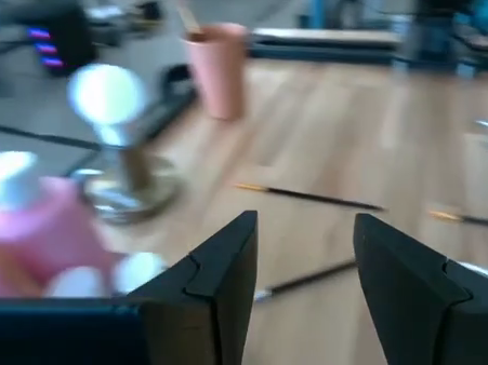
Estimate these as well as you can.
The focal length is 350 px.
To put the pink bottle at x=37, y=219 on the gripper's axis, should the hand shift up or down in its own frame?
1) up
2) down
2
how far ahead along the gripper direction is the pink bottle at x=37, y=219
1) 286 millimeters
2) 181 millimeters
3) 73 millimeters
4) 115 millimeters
3
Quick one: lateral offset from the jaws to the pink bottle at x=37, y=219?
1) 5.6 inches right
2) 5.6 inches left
2
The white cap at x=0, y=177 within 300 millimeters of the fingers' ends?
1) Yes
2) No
1
